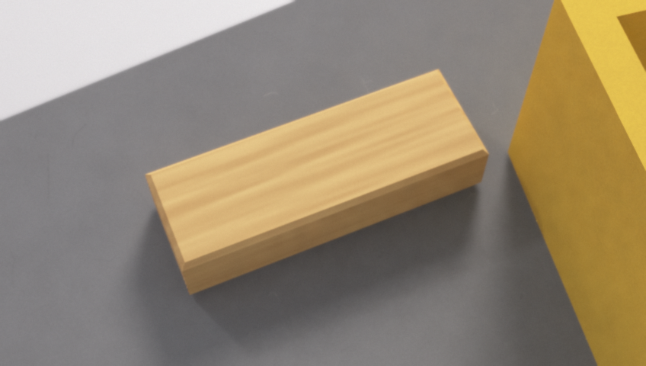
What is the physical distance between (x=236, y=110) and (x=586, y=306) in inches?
4.82

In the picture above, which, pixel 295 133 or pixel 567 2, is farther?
pixel 295 133

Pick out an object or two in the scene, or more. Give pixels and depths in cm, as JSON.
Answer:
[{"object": "block", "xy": [315, 179], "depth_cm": 27.5}]

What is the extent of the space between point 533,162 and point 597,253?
4.0 centimetres

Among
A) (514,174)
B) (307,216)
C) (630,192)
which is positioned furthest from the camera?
(514,174)

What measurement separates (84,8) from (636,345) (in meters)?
0.982

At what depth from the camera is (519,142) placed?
0.289 meters

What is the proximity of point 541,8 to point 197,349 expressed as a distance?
0.162m

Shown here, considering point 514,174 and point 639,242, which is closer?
point 639,242

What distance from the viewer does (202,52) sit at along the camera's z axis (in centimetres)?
32.1

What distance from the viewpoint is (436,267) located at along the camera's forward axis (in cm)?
28.3

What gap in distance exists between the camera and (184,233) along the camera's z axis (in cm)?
26.7

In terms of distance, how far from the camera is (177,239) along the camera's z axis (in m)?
0.266

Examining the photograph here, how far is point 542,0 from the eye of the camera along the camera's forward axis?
331mm

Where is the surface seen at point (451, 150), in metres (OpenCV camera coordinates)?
(0.037, -0.009, 0.280)

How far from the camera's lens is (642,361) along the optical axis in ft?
0.779

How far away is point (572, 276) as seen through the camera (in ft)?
0.890

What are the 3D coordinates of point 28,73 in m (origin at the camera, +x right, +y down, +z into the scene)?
(-0.325, -0.121, 1.079)
